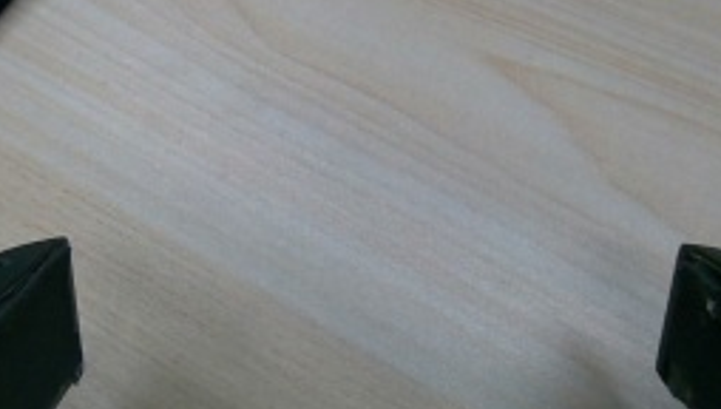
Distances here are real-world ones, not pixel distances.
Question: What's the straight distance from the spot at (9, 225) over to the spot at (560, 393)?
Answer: 10.9 cm

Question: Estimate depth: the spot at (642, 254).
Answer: 12.0 cm

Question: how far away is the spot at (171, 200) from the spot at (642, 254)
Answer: 9.2 cm

